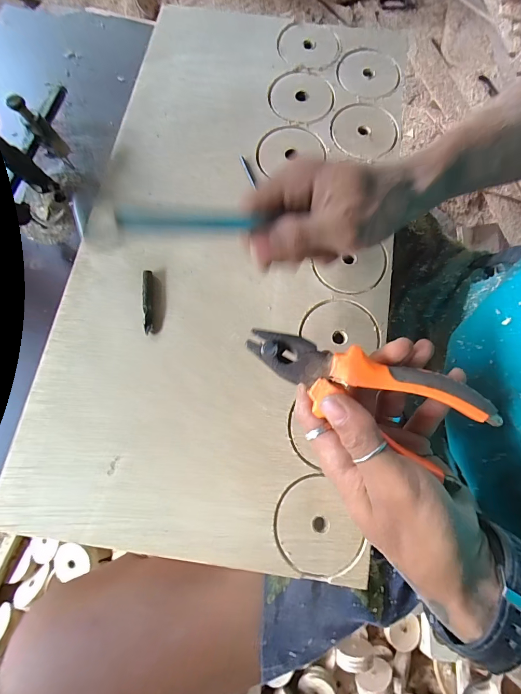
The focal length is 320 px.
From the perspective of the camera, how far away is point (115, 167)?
30.4 cm

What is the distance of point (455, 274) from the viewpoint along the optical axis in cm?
33.2

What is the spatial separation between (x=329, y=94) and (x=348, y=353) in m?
0.29

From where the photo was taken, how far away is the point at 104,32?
37.2 centimetres

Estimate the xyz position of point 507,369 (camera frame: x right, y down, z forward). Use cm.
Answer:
(18.2, 1.6, 22.2)

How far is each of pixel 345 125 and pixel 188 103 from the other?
0.541ft

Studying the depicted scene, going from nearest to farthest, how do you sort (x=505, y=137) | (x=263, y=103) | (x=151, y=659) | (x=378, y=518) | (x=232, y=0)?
(x=378, y=518) < (x=505, y=137) < (x=151, y=659) < (x=263, y=103) < (x=232, y=0)

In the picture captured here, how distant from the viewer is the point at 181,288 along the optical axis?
10.81 inches

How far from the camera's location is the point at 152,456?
253mm

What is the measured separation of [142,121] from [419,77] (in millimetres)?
839

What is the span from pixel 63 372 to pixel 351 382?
0.735ft

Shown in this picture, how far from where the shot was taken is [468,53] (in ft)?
2.49

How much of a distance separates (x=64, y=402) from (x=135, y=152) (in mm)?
233

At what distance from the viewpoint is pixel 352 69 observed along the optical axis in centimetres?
30.9

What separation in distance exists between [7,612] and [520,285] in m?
0.84

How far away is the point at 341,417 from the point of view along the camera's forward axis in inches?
6.84

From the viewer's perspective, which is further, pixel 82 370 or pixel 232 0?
pixel 232 0

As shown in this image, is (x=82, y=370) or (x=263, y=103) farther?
(x=263, y=103)

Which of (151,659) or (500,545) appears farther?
(151,659)

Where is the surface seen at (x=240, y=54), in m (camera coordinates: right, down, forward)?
(-0.021, -0.329, 0.341)

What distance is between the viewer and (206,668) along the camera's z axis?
0.23 m

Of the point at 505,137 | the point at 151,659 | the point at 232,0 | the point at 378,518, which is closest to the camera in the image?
the point at 378,518

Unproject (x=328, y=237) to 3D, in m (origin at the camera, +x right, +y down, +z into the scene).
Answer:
(0.042, -0.066, 0.187)
